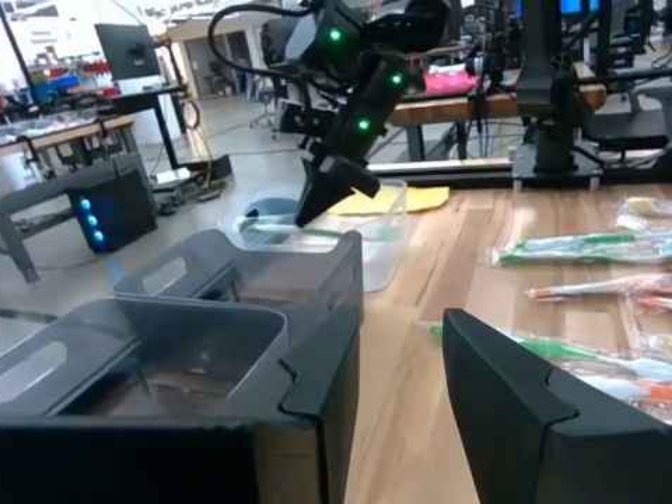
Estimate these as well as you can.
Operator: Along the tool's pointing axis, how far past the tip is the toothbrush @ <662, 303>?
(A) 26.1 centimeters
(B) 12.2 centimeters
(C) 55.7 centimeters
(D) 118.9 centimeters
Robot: (A)
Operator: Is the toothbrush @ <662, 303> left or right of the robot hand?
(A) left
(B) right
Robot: (B)
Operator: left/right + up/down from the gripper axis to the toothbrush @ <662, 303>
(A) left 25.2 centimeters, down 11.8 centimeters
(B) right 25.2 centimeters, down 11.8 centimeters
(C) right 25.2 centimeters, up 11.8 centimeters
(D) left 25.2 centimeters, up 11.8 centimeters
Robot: (B)
